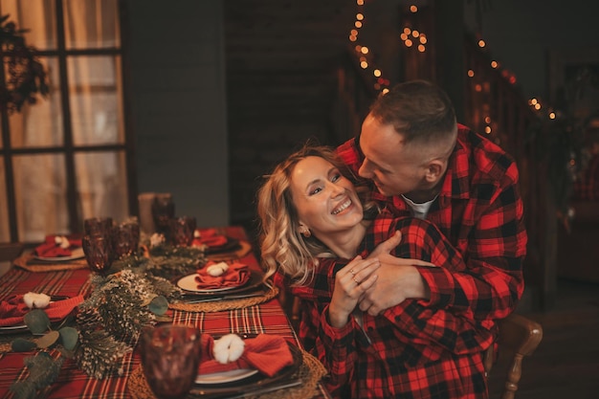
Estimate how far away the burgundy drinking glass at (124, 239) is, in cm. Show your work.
Edges: (127, 220), (127, 255)
True size ≈ 11.4 cm
Apparent size = 255 − 220 = 35 px
Focal length ≈ 680 px
Depth = focal length × true size ÷ apparent size = 680 × 11.4 ÷ 35 = 221.5 cm
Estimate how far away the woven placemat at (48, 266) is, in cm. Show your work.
Edges: (15, 259), (87, 267)
True size ≈ 26.8 cm
Apparent size = √((87 − 15)² + (267 − 259)²) = 72 px
Depth = focal length × true size ÷ apparent size = 680 × 26.8 ÷ 72 = 253.1 cm
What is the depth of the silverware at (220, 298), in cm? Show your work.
Edges: (186, 301), (264, 293)
True size ≈ 22.1 cm
Apparent size = √((264 − 186)² + (301 − 293)²) = 78 px
Depth = focal length × true size ÷ apparent size = 680 × 22.1 ÷ 78 = 192.7 cm
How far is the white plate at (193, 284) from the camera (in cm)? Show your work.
Edges: (178, 280), (239, 287)
True size ≈ 17.9 cm
Apparent size = √((239 − 178)² + (287 − 280)²) = 61 px
Depth = focal length × true size ÷ apparent size = 680 × 17.9 ÷ 61 = 199.5 cm
